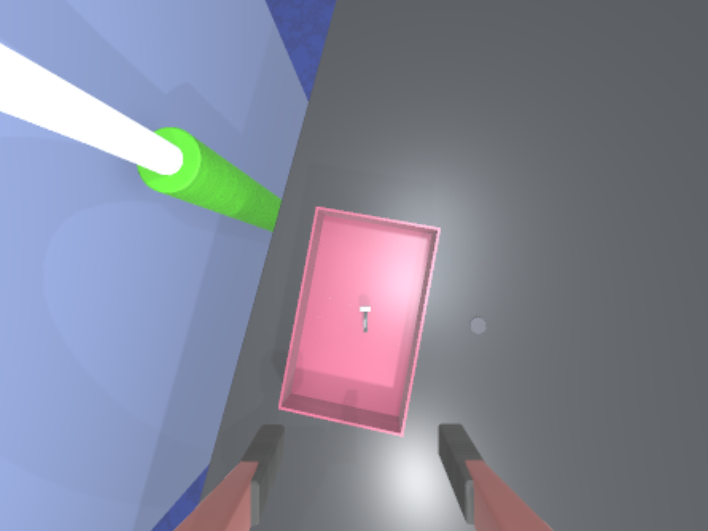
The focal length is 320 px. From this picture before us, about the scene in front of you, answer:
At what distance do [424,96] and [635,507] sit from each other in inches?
22.78

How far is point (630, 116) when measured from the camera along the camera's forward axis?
0.398 m

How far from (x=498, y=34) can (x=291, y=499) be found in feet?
2.195

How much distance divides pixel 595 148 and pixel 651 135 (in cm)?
6.9

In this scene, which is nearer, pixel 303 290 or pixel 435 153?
pixel 303 290

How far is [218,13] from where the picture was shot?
0.531m

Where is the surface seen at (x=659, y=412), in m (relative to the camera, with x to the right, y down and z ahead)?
(0.374, 0.181, 0.390)

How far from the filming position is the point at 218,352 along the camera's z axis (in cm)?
89.6

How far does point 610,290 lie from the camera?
0.397 meters

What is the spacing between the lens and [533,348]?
40.3cm

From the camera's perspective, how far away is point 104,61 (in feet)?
1.216

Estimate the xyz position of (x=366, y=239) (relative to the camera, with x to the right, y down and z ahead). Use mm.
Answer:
(17, -34, 420)

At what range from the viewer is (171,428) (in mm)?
754

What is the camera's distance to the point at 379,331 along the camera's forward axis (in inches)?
16.40

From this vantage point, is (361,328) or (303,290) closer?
(303,290)

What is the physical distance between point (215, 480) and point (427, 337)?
0.340 meters

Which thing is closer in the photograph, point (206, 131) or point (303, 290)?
point (303, 290)
